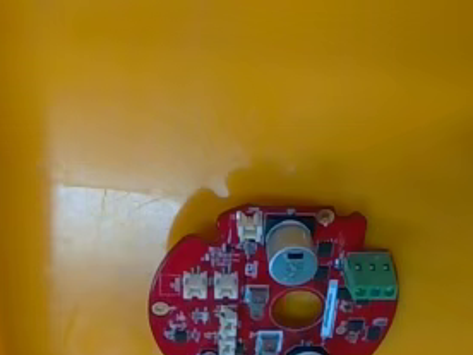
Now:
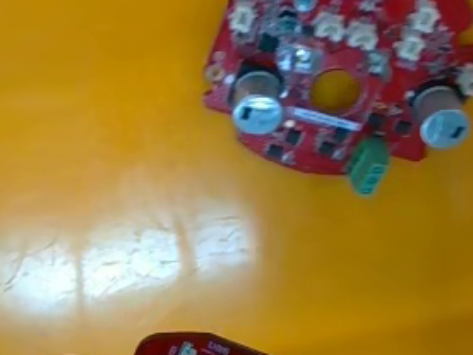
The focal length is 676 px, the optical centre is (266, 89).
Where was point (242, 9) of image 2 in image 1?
out of view
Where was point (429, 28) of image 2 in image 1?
out of view
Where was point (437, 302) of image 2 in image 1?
out of view
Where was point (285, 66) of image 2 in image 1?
out of view
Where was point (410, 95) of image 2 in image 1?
out of view
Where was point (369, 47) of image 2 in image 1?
out of view
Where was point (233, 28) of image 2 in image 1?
out of view
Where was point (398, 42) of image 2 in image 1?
out of view
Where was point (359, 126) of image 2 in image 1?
out of view
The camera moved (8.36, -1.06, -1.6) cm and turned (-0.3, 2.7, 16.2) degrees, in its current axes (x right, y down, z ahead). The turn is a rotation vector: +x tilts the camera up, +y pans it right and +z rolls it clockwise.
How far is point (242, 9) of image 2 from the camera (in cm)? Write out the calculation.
Same point in image 1: out of view, so can't triangulate
Depth by eye ≈ 21.0 cm
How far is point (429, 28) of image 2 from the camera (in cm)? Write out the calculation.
Same point in image 1: out of view, so can't triangulate
Depth by eye ≈ 21.7 cm
